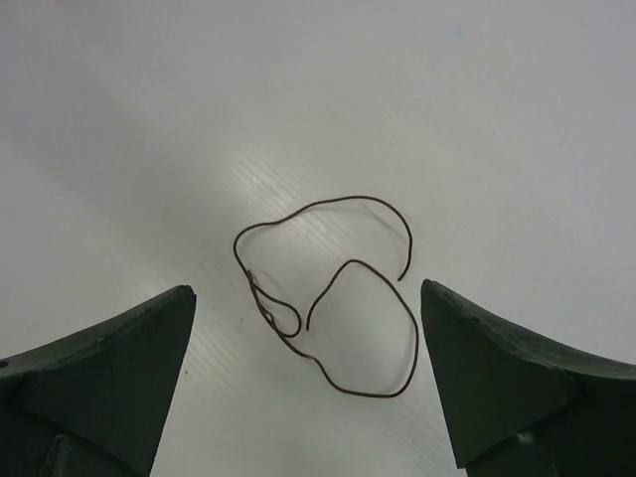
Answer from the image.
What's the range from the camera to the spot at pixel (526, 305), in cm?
23.3 centimeters

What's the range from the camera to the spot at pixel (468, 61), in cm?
25.9 centimeters

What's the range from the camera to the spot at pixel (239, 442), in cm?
22.3 centimeters

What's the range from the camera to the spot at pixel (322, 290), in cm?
23.6 centimeters

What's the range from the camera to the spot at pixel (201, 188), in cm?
24.8 centimeters

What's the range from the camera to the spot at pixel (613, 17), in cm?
26.3 centimeters

